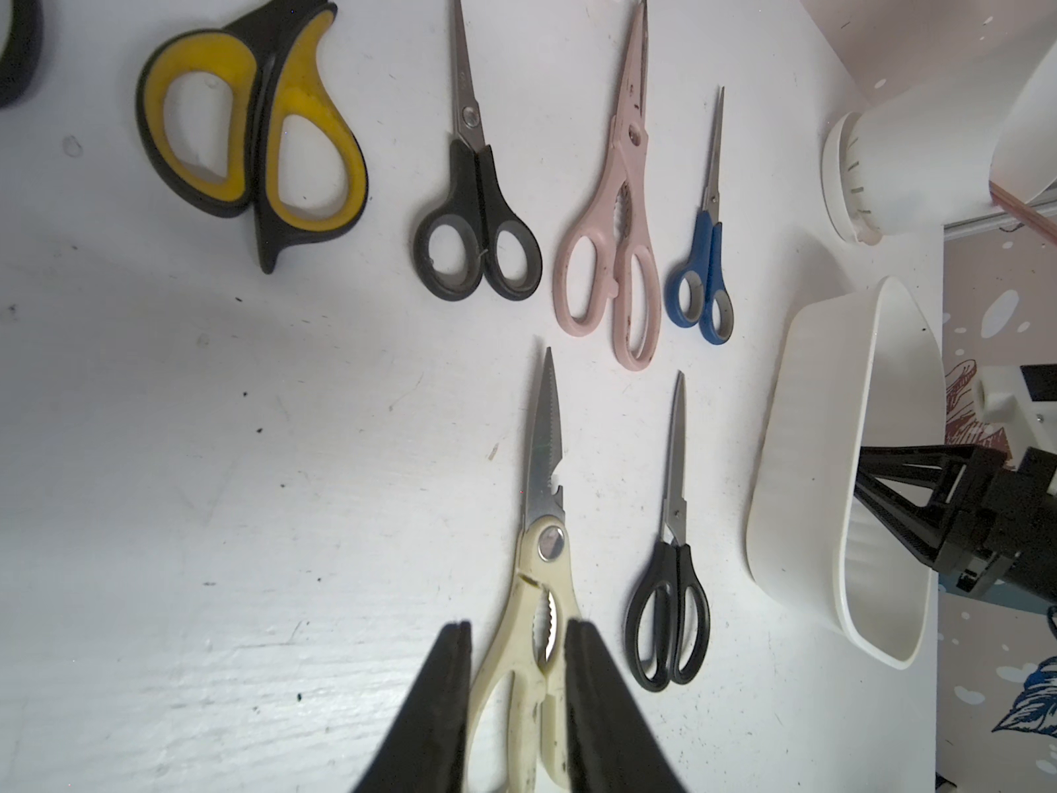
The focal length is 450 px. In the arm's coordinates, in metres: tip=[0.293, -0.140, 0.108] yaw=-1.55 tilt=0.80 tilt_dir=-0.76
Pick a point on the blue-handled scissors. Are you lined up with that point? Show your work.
Blue-handled scissors: at (702, 268)
Going straight down, the gripper lands at: (377, 540)
Gap right in the picture ≈ 0.202 m
Gap up in the picture ≈ 0.135 m
Picture right, in the arm's axes = (cos(yaw), sin(yaw)) = (cos(-1.55), sin(-1.55)) = (0.021, -1.000)
Picture up, in the arm's axes = (-sin(yaw), cos(yaw)) = (1.000, 0.021)
Move = gap right × picture right + gap up × picture up = 0.202 × (0.021, -1.000) + 0.135 × (1.000, 0.021) = (0.139, -0.199) m
Goal = tip + move = (0.293, -0.140) + (0.139, -0.199) = (0.432, -0.339) m
Length of the move = √(0.139² + (-0.199)²) = 0.243 m
Lined up (within 0.02 m)? 0.243 ≥ 0.02, so no
